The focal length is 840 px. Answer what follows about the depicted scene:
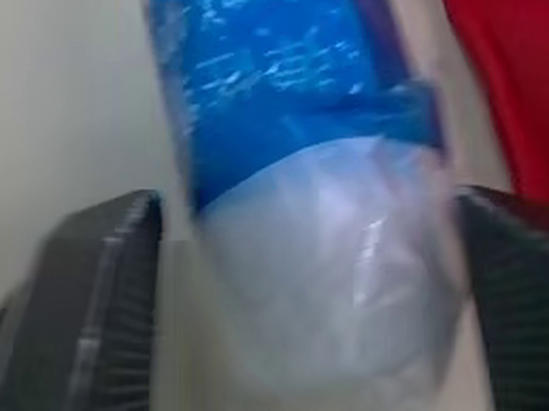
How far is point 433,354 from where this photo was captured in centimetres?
9.4

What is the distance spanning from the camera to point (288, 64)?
0.322 ft

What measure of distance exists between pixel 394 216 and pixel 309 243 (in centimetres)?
1.0

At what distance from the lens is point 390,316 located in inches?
3.53

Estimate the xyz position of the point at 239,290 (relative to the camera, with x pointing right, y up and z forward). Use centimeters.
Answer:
(-0.4, -1.0, 9.4)

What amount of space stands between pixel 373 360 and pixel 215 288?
0.067ft

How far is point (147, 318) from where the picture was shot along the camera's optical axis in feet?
0.289

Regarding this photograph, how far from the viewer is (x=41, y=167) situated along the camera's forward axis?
0.116 metres

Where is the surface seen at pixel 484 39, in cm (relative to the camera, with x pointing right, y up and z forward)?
(3.4, 2.7, 13.9)

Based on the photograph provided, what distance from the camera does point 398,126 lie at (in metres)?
0.097

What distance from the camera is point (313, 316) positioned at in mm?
89

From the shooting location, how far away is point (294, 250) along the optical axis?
90mm

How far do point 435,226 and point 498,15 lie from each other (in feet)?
0.192

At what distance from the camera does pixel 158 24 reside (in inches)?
4.38

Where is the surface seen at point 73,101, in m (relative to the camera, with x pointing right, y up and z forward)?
(-0.030, 0.015, 0.121)
